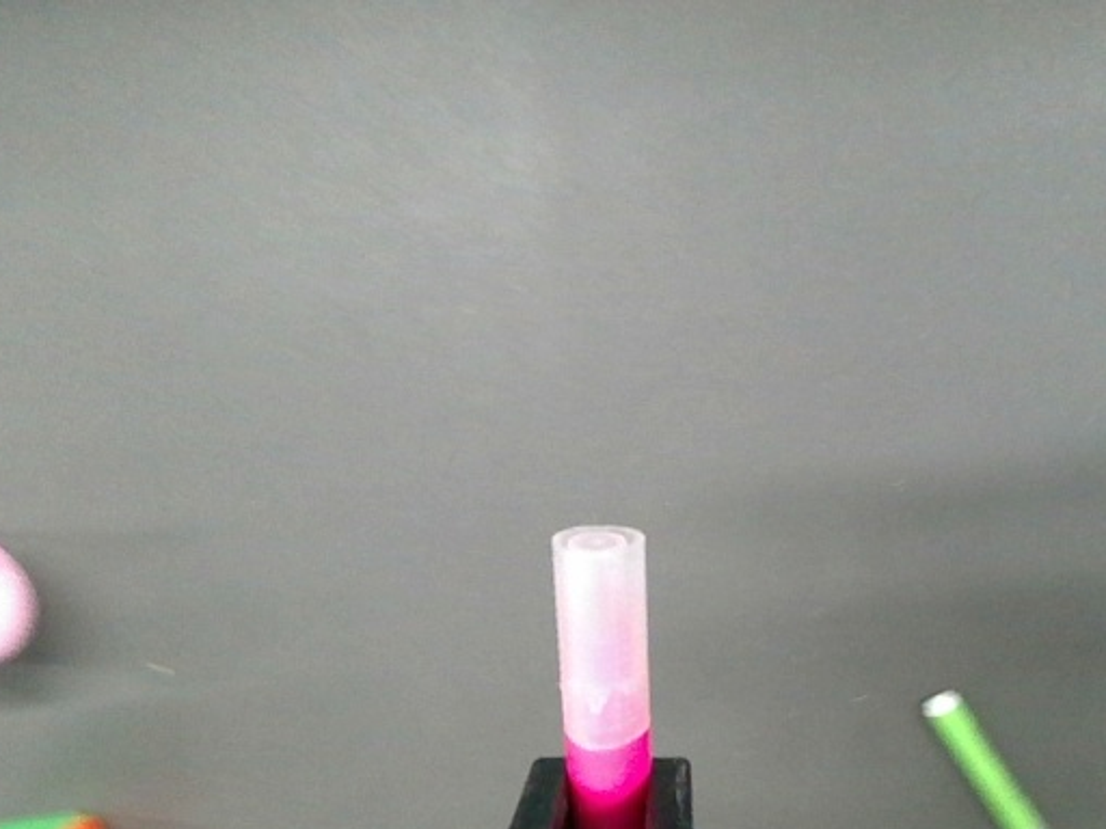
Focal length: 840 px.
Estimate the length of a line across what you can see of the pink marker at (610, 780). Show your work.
True span ≈ 1.4 cm
Endpoints: (571, 782), (649, 780)
Span in pixels = √((649 − 571)² + (782 − 780)²) = 78 px
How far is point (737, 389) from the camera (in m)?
0.428
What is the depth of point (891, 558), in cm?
44.8
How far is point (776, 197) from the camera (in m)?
0.403
